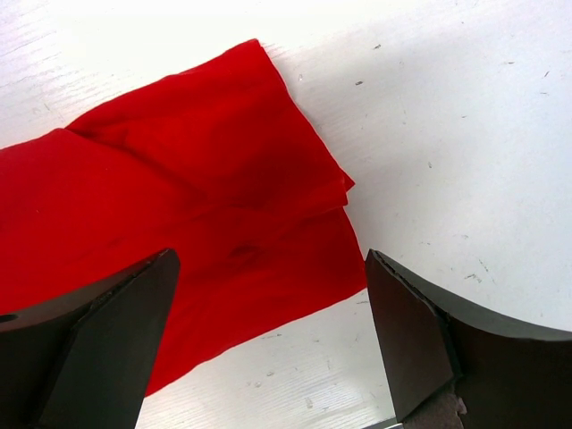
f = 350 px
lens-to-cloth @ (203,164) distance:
21.6 centimetres
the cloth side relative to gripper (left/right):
left
